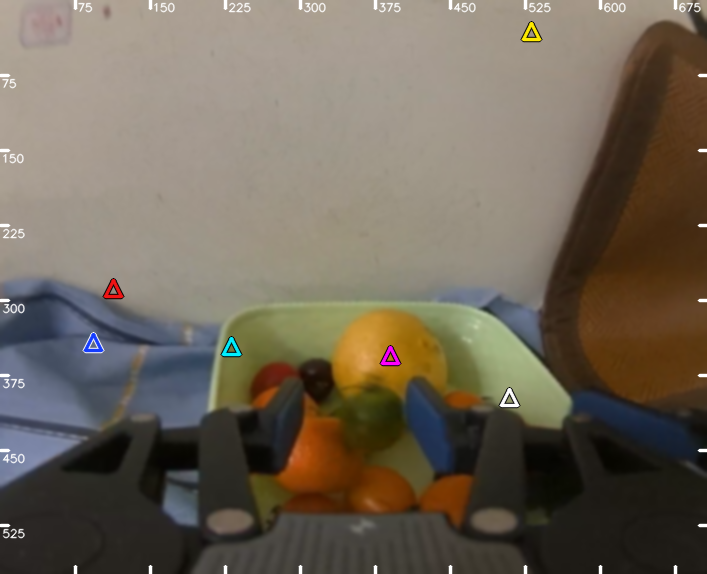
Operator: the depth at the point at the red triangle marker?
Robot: 26.0 cm
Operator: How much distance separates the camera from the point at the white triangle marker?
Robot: 24.1 cm
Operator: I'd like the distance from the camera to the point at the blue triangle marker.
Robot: 24.9 cm
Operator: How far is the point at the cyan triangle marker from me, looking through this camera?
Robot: 22.9 cm
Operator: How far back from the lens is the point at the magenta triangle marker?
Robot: 22.3 cm
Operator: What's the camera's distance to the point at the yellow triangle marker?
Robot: 22.1 cm
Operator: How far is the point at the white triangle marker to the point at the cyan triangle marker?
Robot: 15.8 cm
